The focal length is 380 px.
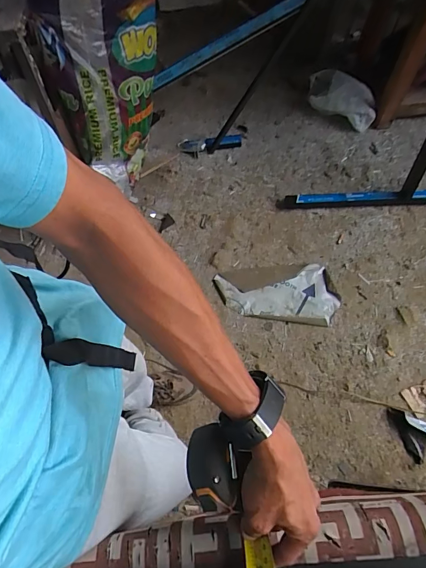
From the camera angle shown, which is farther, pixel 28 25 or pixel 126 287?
pixel 28 25

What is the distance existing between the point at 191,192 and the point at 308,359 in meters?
0.796

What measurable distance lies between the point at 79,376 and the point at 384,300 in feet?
3.903

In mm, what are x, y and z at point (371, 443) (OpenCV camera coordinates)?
(444, 447, 1100)

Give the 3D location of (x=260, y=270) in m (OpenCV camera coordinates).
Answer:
(0.170, -0.047, 1.365)

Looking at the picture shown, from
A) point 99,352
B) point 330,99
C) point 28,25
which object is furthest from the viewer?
point 330,99

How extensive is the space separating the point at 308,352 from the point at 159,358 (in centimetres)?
47.5

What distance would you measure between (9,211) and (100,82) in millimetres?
1044

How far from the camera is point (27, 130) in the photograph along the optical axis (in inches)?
7.67

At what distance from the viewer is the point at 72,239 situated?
25.6cm

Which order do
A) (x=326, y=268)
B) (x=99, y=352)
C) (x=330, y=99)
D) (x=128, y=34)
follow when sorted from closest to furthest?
(x=99, y=352), (x=128, y=34), (x=326, y=268), (x=330, y=99)

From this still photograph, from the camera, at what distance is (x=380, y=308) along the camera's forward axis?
1.296m

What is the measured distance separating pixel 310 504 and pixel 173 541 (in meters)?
0.155

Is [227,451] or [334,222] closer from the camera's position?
[227,451]

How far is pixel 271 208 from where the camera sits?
58.84 inches

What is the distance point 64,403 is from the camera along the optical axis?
1.072ft

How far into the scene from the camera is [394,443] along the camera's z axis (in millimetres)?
1096

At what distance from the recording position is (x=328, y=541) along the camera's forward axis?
0.384 m

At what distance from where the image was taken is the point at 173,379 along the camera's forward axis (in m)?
1.152

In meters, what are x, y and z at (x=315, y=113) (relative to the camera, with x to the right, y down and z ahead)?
(0.454, -0.756, 1.692)

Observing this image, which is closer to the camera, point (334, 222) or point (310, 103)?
point (334, 222)

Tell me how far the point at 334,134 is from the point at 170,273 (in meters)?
1.624

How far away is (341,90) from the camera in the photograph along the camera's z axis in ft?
5.218
